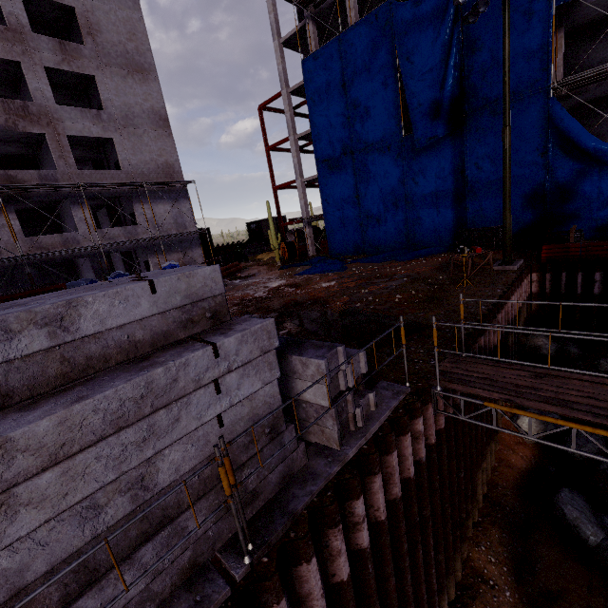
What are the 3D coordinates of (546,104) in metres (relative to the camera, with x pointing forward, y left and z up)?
(15.81, -12.63, 10.35)

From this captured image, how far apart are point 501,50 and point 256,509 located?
23.4 m

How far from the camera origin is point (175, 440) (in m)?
2.96

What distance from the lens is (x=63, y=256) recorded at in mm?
20484

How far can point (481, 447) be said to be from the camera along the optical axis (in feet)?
29.7

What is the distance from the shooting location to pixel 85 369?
2938mm

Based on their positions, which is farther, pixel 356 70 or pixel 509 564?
pixel 356 70

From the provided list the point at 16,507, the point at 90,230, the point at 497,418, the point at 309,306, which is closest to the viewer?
the point at 16,507

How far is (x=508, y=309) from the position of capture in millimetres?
10633

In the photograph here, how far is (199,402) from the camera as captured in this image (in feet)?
10.2

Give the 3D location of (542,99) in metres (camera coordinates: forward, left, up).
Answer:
(15.85, -12.46, 10.68)

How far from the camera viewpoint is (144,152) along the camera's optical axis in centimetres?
2377

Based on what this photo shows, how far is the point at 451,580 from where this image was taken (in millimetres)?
7441

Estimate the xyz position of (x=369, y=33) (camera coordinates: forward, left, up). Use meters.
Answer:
(20.56, -4.40, 18.28)

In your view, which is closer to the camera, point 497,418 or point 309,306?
point 497,418

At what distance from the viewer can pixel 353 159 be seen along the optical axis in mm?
23984

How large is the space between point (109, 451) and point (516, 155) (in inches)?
877

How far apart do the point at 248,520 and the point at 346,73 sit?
2737cm

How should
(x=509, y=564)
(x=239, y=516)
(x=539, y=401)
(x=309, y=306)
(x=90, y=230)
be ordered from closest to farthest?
(x=239, y=516)
(x=539, y=401)
(x=509, y=564)
(x=309, y=306)
(x=90, y=230)

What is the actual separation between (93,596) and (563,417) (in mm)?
14110

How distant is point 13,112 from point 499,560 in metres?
31.1

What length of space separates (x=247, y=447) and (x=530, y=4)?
926 inches
